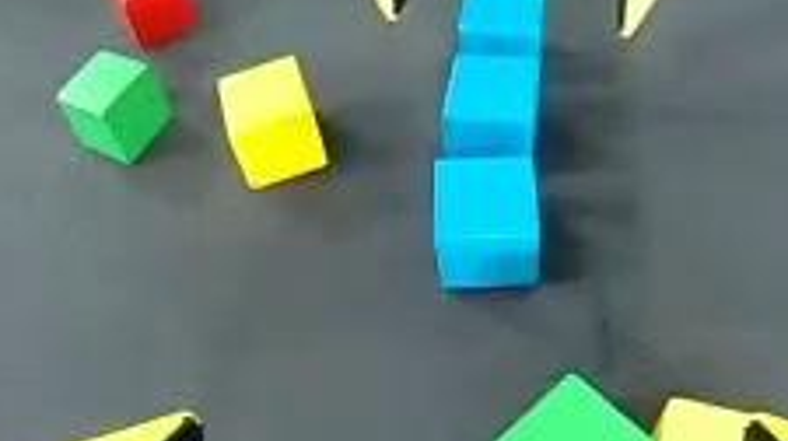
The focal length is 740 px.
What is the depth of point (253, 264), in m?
0.238
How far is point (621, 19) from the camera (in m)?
0.272
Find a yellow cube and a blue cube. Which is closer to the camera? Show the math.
Yellow cube: at (278, 141), depth ≈ 24.7 cm
Blue cube: at (488, 194), depth ≈ 21.7 cm
Compare the depths: 21.7 < 24.7
Closer: blue cube
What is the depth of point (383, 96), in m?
0.286
